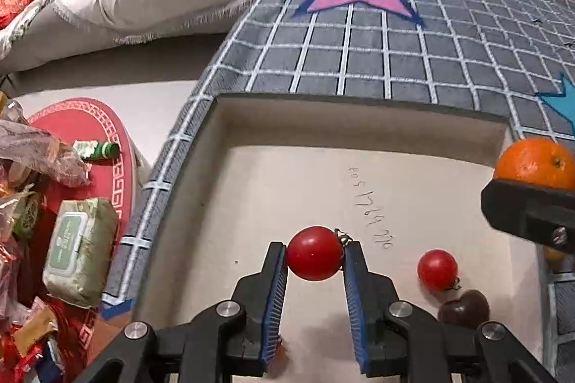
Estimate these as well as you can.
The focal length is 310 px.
Is the width of the red cherry tomato seen at x=313, y=255 small enough for fingers that open to 40 mm?
A: No
B: Yes
Answer: B
How do I get the red cherry tomato seen at x=313, y=255 to the location of the shallow beige tray seen at x=399, y=176? Answer in camera directions: left/right, up/down, forward/back.
A: left by 56 mm; down by 28 mm; forward by 84 mm
B: right by 56 mm; down by 28 mm; forward by 84 mm
C: left by 56 mm; up by 28 mm; forward by 84 mm
D: right by 56 mm; up by 28 mm; forward by 84 mm
Answer: D
